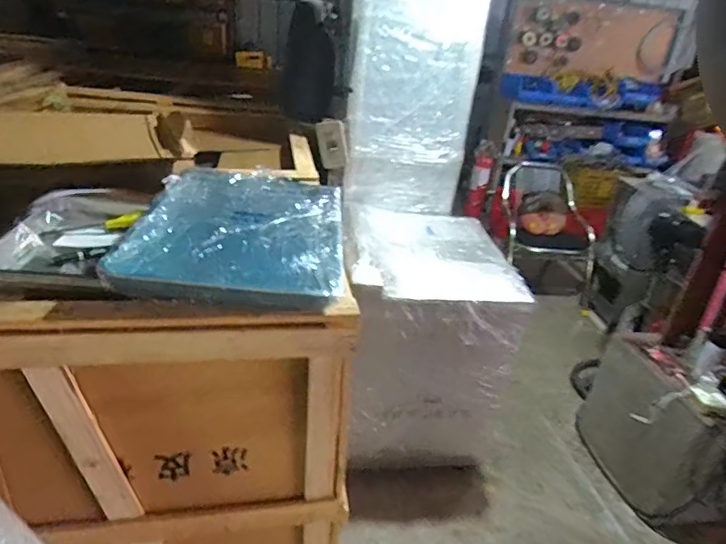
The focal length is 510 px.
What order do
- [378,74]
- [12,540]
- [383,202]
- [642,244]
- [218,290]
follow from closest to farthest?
1. [12,540]
2. [218,290]
3. [378,74]
4. [383,202]
5. [642,244]

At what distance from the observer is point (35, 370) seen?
0.86 m

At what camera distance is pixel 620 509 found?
1.83 metres

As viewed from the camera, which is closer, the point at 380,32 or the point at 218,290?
the point at 218,290

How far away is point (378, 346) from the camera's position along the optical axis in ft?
5.14

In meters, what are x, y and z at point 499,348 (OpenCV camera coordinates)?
(0.440, 0.245, 1.618)

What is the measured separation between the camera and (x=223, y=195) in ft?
3.88

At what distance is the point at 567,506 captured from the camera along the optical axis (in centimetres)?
185.0

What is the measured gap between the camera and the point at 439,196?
2072mm

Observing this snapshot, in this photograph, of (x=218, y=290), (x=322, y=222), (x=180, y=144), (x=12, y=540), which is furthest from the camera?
(x=180, y=144)

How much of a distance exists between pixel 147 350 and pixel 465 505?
137.0cm

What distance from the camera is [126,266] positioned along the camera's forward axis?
0.83m

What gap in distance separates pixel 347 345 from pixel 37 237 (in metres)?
0.66

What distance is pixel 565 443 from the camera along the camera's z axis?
209.1 centimetres

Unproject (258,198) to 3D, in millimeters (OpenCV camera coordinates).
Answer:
(-240, -169, 1174)

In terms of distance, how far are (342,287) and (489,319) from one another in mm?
825

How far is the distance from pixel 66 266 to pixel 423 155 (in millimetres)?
1321

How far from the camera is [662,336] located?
2.06 metres

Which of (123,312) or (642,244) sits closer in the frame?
(123,312)

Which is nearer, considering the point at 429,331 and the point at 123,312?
the point at 123,312

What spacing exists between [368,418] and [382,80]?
46.05 inches

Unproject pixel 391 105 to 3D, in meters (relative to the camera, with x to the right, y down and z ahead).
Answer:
(0.102, -0.600, 1.817)

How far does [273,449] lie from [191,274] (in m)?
0.42
